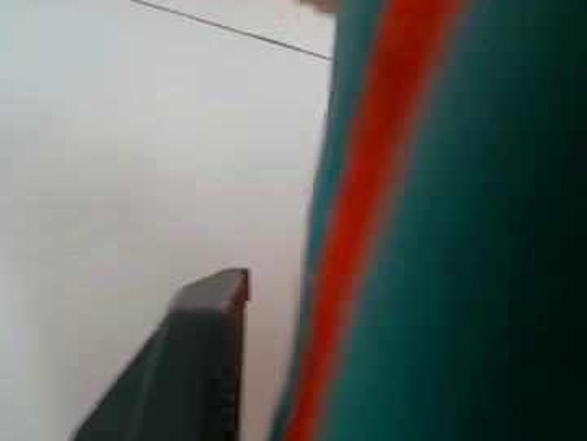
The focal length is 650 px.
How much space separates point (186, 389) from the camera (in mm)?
71

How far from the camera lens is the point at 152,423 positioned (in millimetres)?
67

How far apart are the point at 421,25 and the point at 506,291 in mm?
25

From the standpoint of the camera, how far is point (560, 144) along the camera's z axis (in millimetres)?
50

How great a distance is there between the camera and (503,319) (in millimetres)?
54

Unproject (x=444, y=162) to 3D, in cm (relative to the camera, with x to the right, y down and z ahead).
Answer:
(1.3, -0.5, 5.8)

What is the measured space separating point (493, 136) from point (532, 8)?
1.0 cm

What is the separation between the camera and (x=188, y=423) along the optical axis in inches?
2.64

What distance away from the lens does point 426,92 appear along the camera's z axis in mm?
60

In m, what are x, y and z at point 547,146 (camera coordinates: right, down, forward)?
(0.020, -0.006, 0.050)

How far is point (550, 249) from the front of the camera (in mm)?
51

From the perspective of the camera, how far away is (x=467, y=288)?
55 mm

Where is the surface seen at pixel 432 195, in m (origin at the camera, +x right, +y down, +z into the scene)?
(0.013, -0.002, 0.058)

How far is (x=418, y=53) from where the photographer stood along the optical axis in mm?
60
